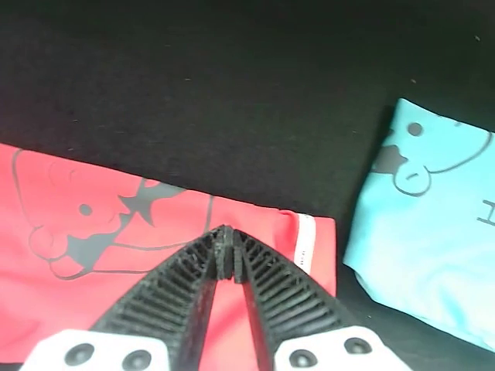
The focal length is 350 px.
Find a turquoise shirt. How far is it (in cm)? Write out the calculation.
Position in the image: (425, 247)
Edges: (411, 315), (481, 129)
Apparent span = sqrt((481 - 411)**2 + (315 - 129)**2) = 199 px
True span ~ 14.6 cm
Depth = focal length * true span / apparent span = 350 * 14.6 / 199 = 25.7 cm
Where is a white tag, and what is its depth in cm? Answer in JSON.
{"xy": [305, 243], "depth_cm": 24.9}
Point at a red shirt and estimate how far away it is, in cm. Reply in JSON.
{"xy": [117, 287], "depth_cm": 23.4}
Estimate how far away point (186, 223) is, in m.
0.249
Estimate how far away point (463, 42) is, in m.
0.280
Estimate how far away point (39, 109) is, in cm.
26.6
